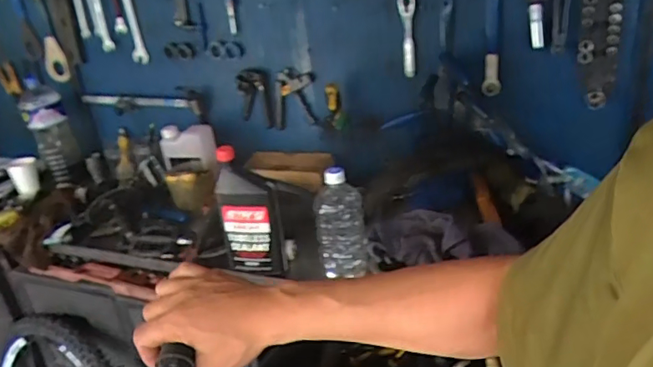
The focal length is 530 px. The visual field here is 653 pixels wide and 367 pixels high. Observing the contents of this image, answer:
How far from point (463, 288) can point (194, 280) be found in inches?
10.05

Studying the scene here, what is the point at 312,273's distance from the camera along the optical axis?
1.067 m

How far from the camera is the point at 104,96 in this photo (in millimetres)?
1441

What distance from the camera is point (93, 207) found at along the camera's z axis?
3.788 feet

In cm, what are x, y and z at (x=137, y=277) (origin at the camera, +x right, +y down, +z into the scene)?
(-41.5, 20.6, 115.5)

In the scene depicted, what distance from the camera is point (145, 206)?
119.6 cm

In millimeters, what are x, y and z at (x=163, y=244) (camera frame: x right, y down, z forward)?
(-344, 129, 1110)

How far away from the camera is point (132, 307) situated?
1.175m

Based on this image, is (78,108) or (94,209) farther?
(78,108)

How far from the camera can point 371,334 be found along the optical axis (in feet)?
1.528

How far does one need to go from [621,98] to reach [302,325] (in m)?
0.809

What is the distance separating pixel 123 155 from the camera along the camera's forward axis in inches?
57.12

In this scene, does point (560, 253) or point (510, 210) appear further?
point (510, 210)

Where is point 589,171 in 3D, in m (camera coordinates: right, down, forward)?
(0.527, -0.024, 1.054)

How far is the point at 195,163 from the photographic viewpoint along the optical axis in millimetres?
1319

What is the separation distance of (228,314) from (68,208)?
896 mm

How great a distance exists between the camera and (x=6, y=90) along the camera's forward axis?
156.5 cm

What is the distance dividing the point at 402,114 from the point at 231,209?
408 mm

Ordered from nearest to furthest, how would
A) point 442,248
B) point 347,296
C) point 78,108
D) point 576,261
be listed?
point 576,261 → point 347,296 → point 442,248 → point 78,108

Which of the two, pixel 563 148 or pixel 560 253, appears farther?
pixel 563 148

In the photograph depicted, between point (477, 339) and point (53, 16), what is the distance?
1364mm

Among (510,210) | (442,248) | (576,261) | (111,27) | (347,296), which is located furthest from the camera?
(111,27)

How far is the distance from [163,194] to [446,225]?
2.230ft
